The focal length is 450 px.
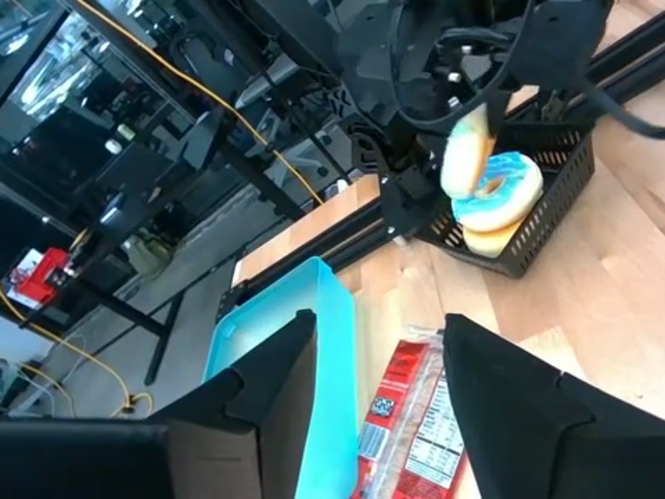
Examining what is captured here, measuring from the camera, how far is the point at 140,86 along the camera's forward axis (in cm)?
329.6

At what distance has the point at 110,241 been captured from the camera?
2.16 metres

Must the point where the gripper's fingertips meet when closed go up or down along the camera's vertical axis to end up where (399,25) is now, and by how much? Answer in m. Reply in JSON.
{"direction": "up", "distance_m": 0.165}

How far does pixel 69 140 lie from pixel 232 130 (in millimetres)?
2036

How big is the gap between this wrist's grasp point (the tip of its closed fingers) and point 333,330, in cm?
34.8

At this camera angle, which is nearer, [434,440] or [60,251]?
[434,440]

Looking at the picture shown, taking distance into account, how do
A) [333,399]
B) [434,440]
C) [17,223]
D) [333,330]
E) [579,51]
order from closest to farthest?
[579,51]
[434,440]
[333,399]
[333,330]
[17,223]

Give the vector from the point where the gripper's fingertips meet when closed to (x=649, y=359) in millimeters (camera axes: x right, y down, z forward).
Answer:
(198, 53, 182)

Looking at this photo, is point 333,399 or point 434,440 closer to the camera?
point 434,440

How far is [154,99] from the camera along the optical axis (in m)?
3.35

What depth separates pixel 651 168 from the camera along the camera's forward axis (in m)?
0.38

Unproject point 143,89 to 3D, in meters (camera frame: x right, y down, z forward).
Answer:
(-1.393, -1.179, 3.310)

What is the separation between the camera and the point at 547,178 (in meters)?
0.44

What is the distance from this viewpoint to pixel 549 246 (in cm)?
39.9

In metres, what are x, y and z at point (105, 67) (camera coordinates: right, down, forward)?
(-1.619, -1.302, 3.207)

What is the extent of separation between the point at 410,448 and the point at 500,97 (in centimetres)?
27.8

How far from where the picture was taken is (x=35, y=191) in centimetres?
353.7

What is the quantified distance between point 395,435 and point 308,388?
31.2 centimetres

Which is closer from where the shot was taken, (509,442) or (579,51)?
(509,442)

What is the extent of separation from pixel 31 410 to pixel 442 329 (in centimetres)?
432.2

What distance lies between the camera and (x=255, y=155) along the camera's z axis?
2554 millimetres

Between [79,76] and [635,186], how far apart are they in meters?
3.72

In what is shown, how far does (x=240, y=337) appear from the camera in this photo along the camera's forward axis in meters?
0.59

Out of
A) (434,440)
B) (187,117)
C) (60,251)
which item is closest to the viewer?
(434,440)

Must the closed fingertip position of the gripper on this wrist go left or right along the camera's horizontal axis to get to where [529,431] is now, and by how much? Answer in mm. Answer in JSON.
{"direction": "right", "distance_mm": 18}

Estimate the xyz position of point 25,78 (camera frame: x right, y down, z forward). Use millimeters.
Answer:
(-2190, -1220, 3198)

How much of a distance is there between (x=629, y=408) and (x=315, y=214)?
676 millimetres
